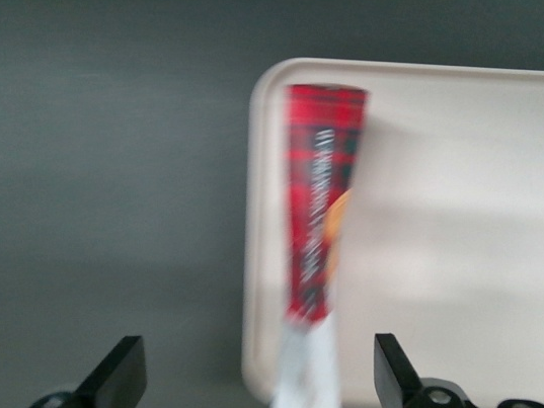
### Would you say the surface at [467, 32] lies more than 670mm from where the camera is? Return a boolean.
False

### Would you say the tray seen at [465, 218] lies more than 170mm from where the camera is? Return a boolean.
True

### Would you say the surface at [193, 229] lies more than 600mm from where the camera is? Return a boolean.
False

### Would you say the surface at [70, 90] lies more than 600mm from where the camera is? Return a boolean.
False

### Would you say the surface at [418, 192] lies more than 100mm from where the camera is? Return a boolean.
True

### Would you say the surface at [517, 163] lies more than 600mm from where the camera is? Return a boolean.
False

